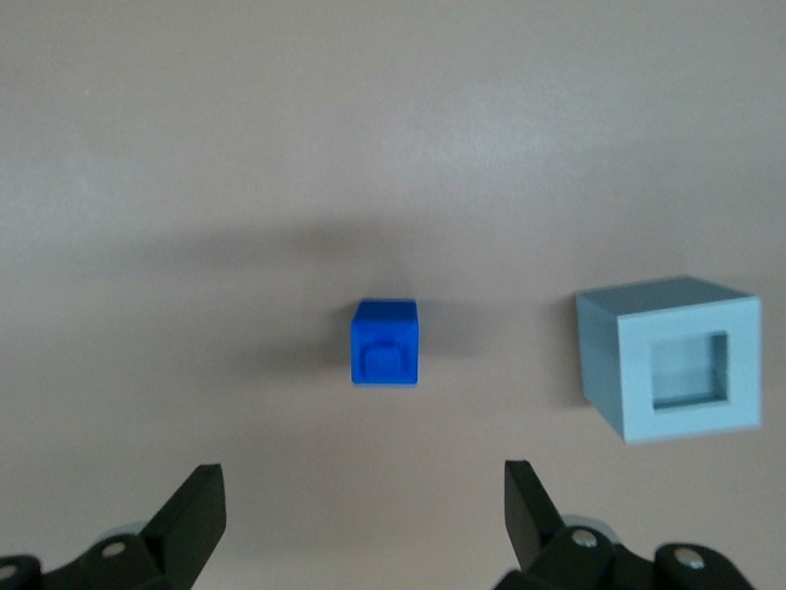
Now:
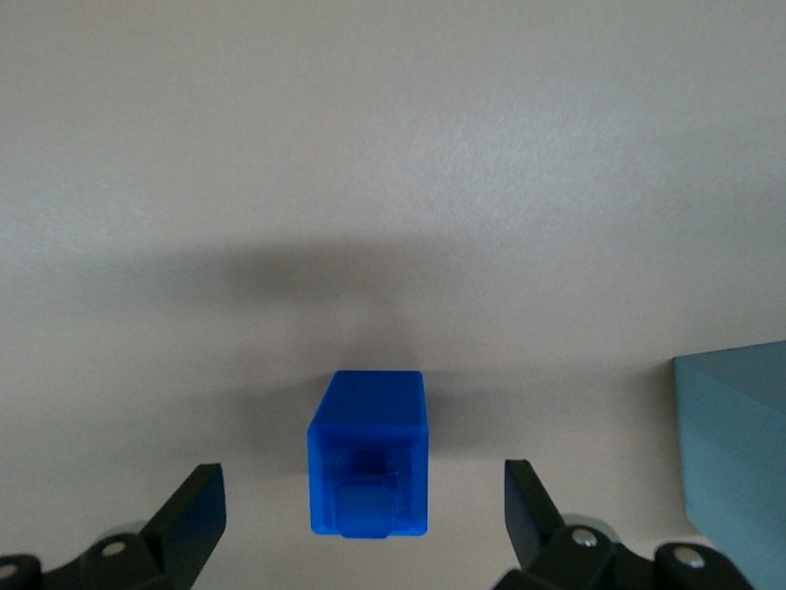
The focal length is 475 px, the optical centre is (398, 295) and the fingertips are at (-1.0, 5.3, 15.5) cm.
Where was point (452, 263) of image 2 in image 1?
[435, 231]
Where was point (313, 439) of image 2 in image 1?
[354, 330]
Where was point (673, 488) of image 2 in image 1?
[575, 379]
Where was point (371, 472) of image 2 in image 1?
[386, 347]
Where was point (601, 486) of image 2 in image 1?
[528, 377]
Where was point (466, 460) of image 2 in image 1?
[441, 357]
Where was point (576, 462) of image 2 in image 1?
[512, 361]
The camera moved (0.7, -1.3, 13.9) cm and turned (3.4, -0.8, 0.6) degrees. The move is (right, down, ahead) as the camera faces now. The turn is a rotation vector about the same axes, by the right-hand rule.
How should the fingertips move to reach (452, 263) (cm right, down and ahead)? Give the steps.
Same point in image 1: (435, 231)
Lens distortion: small
With the camera's turn undone = (435, 231) rotated by (-3.4, 0.8, -0.6) degrees = (441, 259)
Parallax in x = 441 − 452 = -11 px
Pixels from centre = 441 − 398 = 43 px
Depth = (focal length × move right − pixels from centre × move ahead) ÷ parallax = (475 × 0.7 − 43 × 13.9) ÷ (-11) = (332.5 − 597.7) ÷ (-11) = -265.2 ÷ (-11) = 24.1 cm
Right of the camera = (x − centre x) × depth ÷ focal length = (452 − 398) × 24.1 ÷ 475 = 2.7 cm
Down from the camera = (y − centre y) × depth ÷ focal length = (263 − 295) × 24.1 ÷ 475 = -1.6 cm
From the fingertips = (right, down, depth) − fingertips = (2.7, -1.6, 24.1) − (-1.0, 5.3, 15.5) = (3.7, -6.9, 8.6) cm
Between the fingers? no
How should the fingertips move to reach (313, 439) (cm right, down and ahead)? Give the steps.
Same point in image 1: (354, 330)
Lens distortion: small
With the camera's turn undone = (354, 330) rotated by (-3.4, 0.8, -0.6) degrees = (361, 359)
Parallax in y = 359 − 439 = -80 px
Pixels from centre = 359 − 295 = 64 px
Depth = (focal length × move down − pixels from centre × move ahead) ÷ parallax = (475 × (-1.3) − 64 × 13.9) ÷ (-80) = (-617.5 − 889.6) ÷ (-80) = -1507.1 ÷ (-80) = 18.8 cm
Right of the camera = (x − centre x) × depth ÷ focal length = (313 − 398) × 18.8 ÷ 475 = -3.4 cm
Down from the camera = (y − centre y) × depth ÷ focal length = (439 − 295) × 18.8 ÷ 475 = 5.7 cm
From the fingertips = (right, down, depth) − fingertips = (-3.4, 5.7, 18.8) − (-1.0, 5.3, 15.5) = (-2.4, 0.4, 3.3) cm
Between the fingers? no
